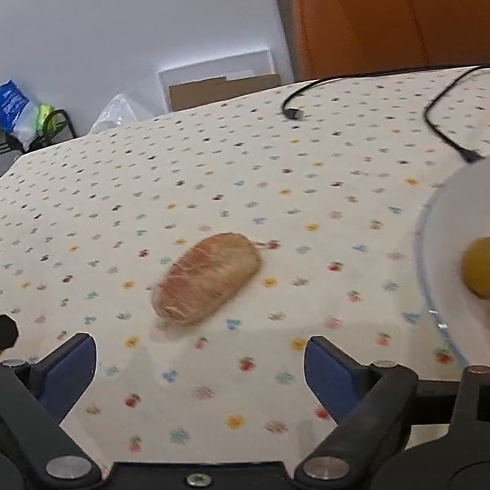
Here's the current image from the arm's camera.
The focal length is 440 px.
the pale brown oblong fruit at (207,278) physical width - 4 centimetres
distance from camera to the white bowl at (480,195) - 20 centimetres
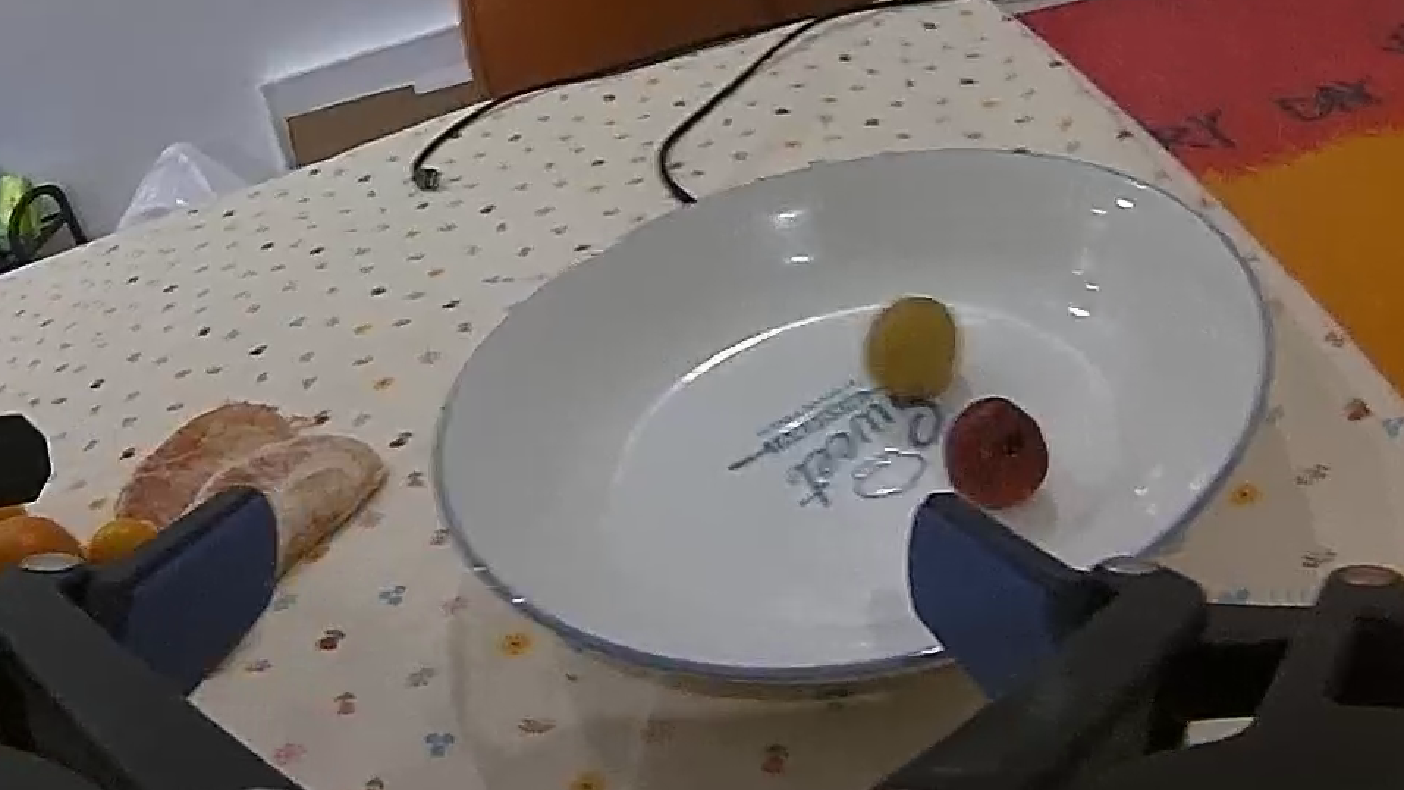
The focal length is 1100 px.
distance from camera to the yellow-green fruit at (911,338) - 28 centimetres
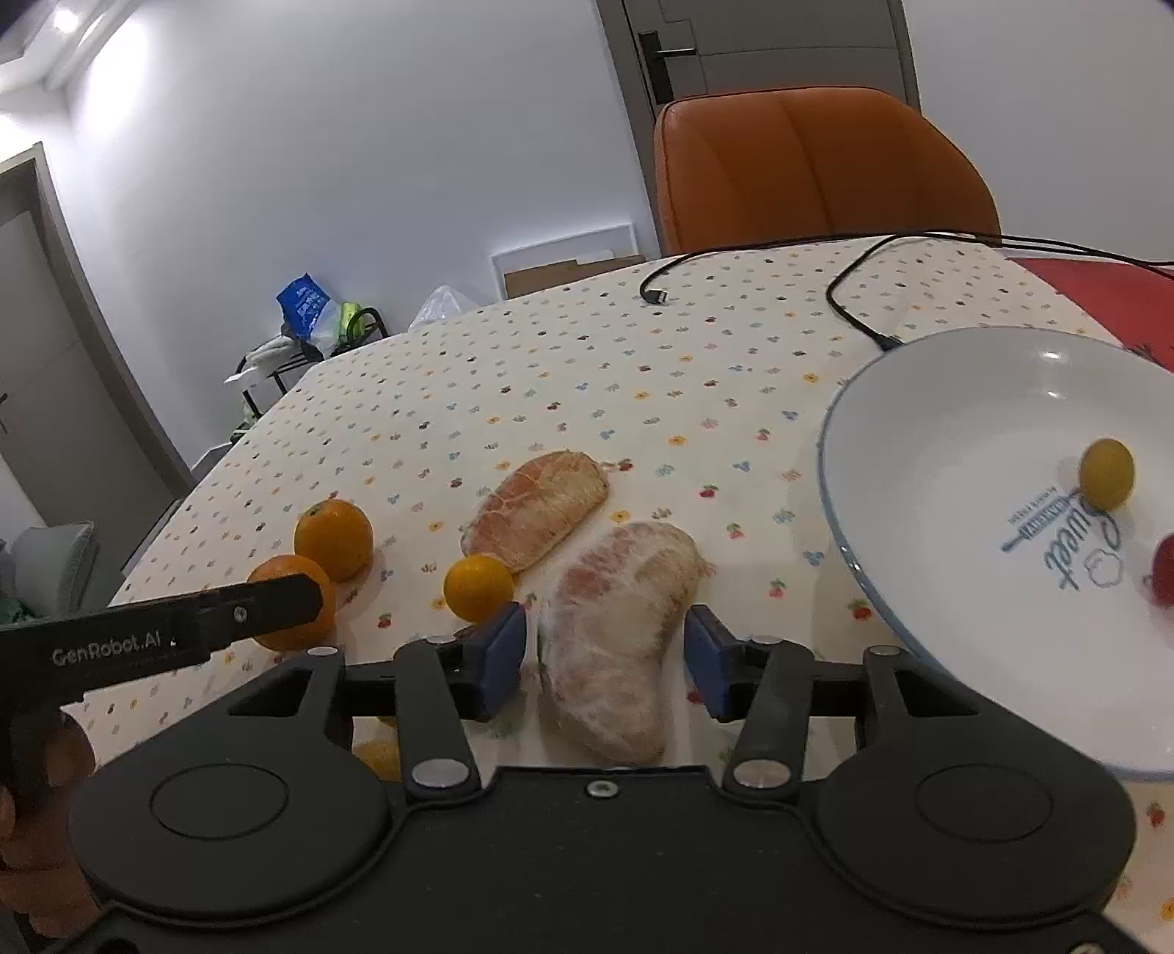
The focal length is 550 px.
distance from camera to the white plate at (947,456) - 19 centimetres
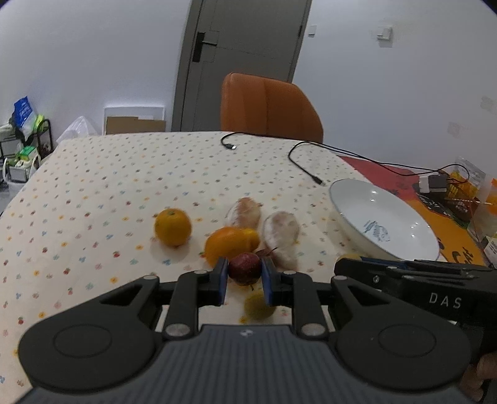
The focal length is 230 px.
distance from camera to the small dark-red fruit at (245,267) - 14 centimetres
